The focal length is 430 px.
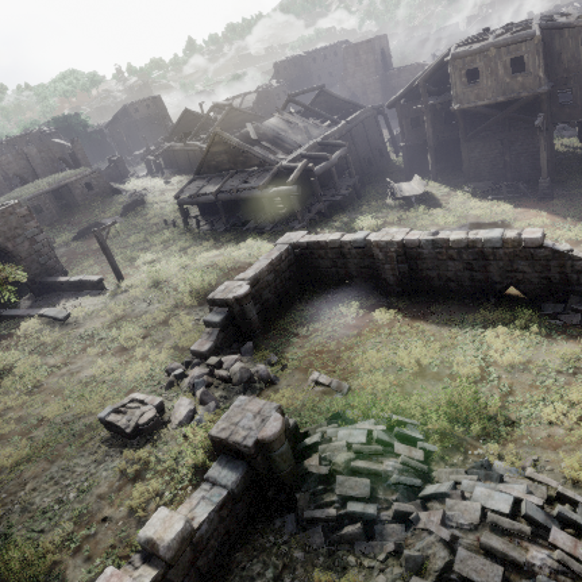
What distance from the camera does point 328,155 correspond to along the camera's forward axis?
28.5m

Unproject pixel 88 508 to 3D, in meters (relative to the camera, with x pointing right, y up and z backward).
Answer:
(-4.94, -5.24, -11.31)

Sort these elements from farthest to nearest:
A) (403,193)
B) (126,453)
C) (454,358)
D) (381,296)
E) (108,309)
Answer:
(403,193), (108,309), (381,296), (454,358), (126,453)

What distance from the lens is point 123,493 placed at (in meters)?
11.5

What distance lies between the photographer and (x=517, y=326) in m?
14.0

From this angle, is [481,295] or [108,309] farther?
[108,309]

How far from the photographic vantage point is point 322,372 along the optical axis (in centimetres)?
1401

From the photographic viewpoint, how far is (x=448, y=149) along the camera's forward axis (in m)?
35.5

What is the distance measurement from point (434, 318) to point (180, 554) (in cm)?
1095

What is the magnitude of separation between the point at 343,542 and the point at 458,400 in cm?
450

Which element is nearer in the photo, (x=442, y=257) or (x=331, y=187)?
(x=442, y=257)

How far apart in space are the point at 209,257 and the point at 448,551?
20129mm

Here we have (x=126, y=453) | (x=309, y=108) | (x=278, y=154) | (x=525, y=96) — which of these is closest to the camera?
(x=126, y=453)

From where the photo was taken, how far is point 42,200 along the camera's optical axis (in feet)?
125

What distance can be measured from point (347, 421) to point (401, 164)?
33.1m

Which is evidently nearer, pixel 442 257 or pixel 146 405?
pixel 146 405

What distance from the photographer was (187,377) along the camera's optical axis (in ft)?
49.3

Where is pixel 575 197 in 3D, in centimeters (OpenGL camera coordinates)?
(1580, 523, -2310)

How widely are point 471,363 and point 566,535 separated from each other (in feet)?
17.9

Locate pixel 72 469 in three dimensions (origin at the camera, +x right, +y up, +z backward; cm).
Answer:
(-597, -480, -1255)

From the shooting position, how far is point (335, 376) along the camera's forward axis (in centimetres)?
1390

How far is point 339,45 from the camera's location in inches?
2658

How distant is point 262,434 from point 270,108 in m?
60.8
